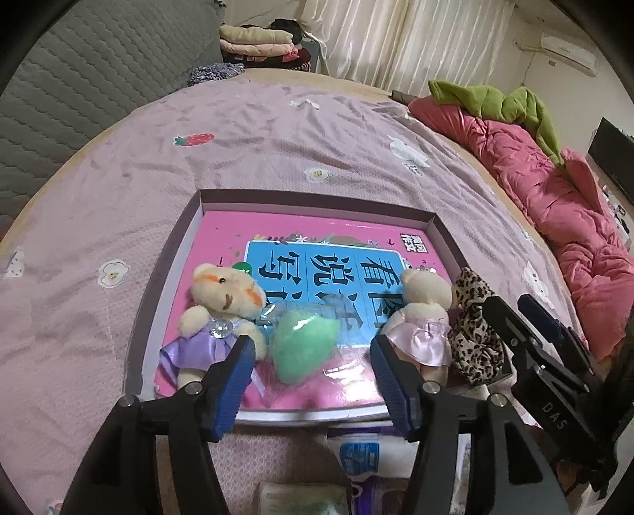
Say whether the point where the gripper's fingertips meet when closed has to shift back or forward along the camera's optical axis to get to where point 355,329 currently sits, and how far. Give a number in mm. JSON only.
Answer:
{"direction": "forward", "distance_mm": 67}

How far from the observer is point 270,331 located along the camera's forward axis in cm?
16.7

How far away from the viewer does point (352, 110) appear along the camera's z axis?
585 mm

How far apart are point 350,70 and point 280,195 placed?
265.2 cm

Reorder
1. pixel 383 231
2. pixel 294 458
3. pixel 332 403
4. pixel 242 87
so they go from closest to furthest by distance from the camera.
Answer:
pixel 294 458 < pixel 332 403 < pixel 383 231 < pixel 242 87

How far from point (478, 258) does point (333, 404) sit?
288mm

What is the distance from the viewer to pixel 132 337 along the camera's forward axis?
0.128m

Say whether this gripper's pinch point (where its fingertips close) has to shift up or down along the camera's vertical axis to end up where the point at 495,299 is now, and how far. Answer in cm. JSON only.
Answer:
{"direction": "up", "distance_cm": 1.9}

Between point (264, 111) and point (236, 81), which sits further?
point (236, 81)

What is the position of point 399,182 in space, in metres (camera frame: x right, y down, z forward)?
(0.135, -0.150, 0.349)

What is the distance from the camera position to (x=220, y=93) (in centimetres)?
52.2

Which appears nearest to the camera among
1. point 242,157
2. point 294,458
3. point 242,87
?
point 294,458

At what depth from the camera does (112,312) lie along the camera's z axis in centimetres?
15.9

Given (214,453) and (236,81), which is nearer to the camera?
(214,453)

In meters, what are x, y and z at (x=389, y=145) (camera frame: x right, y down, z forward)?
(0.160, -0.281, 0.449)

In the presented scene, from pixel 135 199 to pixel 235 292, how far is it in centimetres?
22.3

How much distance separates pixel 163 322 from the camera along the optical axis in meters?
0.167

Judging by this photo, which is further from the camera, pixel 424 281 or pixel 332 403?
pixel 424 281

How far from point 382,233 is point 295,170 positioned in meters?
0.157

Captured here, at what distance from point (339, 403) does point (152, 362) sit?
140 mm

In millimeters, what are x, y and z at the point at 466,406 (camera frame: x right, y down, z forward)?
(53, 45, 64)

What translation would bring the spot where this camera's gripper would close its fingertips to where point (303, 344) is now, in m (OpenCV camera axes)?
(-0.006, 0.007, 0.017)

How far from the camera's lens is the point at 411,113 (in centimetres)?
80.2

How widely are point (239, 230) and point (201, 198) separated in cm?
6.4

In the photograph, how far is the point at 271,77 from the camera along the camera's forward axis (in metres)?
0.872

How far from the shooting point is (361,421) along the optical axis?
0.400ft

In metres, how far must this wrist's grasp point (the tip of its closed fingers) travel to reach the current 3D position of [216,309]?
0.069
